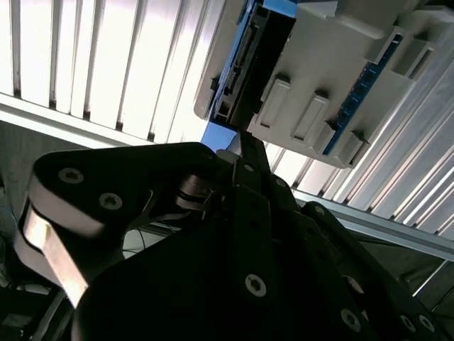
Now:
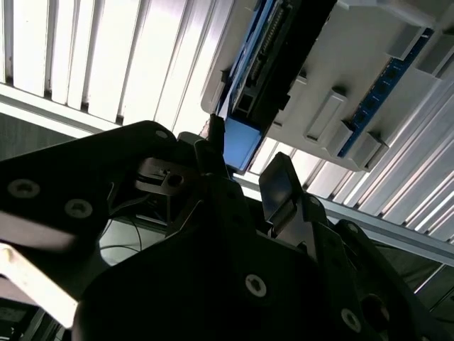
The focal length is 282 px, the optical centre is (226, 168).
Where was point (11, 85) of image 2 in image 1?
[19, 97]
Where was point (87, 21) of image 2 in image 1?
[87, 37]
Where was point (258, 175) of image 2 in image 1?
hidden
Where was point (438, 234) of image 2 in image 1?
[426, 227]
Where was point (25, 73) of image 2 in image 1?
[32, 85]
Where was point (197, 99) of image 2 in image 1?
[190, 104]
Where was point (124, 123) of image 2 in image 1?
[124, 131]
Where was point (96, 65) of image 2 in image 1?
[96, 76]
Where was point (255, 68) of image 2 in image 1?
[231, 78]
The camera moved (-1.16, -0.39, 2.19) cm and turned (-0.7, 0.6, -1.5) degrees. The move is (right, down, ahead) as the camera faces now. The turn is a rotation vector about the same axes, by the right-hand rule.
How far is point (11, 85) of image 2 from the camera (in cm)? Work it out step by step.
Match in image 1: (19, 97)
Lens distortion: small
Without the rotation = (19, 97) rotated by (0.7, -0.6, 1.5) degrees = (16, 87)
Shift in x = 16 − 11 = 5 px, too small to triangulate
Estimated depth ≈ 30.0 cm
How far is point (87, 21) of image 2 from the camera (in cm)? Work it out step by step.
Match in image 1: (87, 37)
Lens distortion: small
Without the rotation = (87, 37) rotated by (0.7, -0.6, 1.5) degrees = (86, 28)
Shift in y = 28 − 21 = 7 px, too small to triangulate
Estimated depth ≈ 26.5 cm
